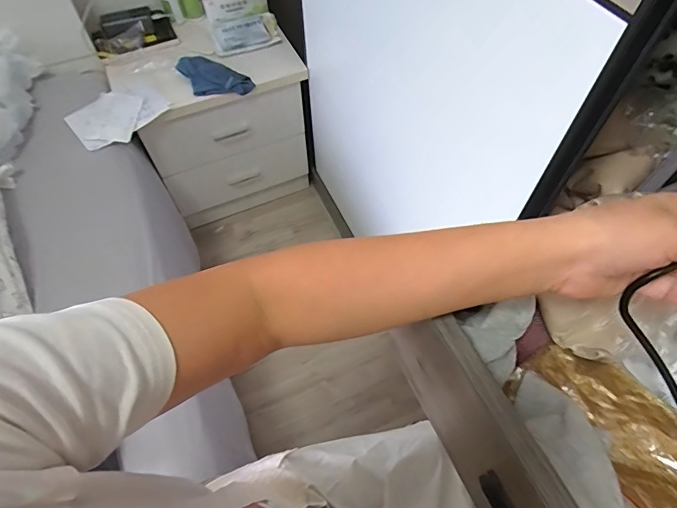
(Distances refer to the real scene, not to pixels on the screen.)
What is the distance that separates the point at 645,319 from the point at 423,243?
204mm

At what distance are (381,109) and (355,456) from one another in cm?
125.3

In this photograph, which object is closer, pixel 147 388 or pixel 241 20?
pixel 147 388

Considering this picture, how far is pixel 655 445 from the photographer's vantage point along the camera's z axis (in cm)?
30.6

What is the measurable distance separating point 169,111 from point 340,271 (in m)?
0.923

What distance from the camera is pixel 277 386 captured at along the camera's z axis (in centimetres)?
112.7

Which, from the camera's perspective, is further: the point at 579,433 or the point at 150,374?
the point at 579,433

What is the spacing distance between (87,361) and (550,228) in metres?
0.270

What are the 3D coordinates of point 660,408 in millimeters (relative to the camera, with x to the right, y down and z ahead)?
(245, 118, 319)

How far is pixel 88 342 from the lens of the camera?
21.3 cm

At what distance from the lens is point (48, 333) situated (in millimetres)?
208

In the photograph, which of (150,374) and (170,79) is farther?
(170,79)

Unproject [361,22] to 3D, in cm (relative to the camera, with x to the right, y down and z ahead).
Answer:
(6.6, -67.5, 124.2)

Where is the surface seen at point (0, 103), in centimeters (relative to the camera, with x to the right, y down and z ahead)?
(-71.0, -31.4, 88.1)

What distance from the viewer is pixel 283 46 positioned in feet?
3.849

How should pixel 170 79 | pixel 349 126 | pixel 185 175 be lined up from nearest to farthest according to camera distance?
pixel 170 79, pixel 185 175, pixel 349 126

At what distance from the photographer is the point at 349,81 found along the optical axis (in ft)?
4.576

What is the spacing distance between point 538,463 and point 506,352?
0.320 feet

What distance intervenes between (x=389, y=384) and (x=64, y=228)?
3.126 feet

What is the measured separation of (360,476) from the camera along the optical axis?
550 mm

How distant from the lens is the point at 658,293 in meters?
0.285

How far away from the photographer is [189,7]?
3.938 ft

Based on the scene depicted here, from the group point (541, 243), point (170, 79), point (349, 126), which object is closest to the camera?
point (541, 243)
